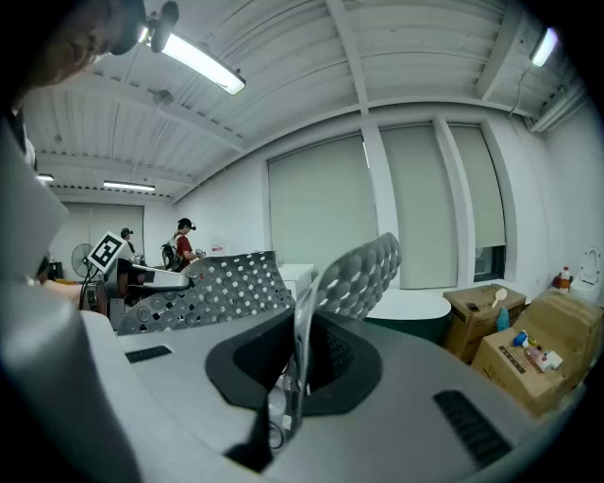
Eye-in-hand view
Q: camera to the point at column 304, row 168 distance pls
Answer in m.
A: ~2.00 m.
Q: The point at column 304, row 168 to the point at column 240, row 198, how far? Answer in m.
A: ~1.24 m.
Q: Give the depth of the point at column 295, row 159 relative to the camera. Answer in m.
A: ~2.05 m.
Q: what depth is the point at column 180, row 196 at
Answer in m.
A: ~3.47 m.
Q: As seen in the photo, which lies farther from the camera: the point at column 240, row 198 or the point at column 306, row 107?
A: The point at column 240, row 198.
